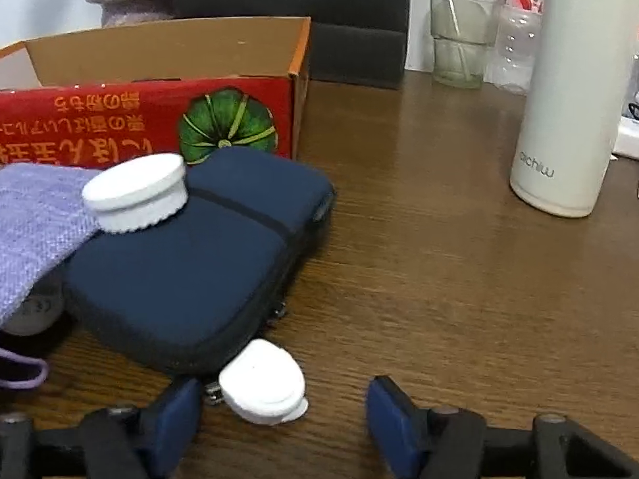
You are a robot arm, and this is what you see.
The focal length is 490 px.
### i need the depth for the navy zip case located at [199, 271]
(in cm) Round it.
The distance from the camera to the navy zip case located at [199, 271] is 17 centimetres.

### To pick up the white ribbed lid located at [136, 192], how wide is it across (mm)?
The true width of the white ribbed lid located at [136, 192] is 40 millimetres.

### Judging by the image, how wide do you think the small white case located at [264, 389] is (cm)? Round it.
The real-world width of the small white case located at [264, 389] is close to 3 centimetres.

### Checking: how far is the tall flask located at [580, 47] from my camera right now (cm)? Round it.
From where the picture was taken, the tall flask located at [580, 47] is about 22 centimetres away.

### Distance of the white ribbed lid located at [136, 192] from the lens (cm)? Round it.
The distance from the camera to the white ribbed lid located at [136, 192] is 18 centimetres.

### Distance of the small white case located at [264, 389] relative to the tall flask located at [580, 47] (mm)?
Taking depth into account, the tall flask located at [580, 47] and the small white case located at [264, 389] are 243 millimetres apart.

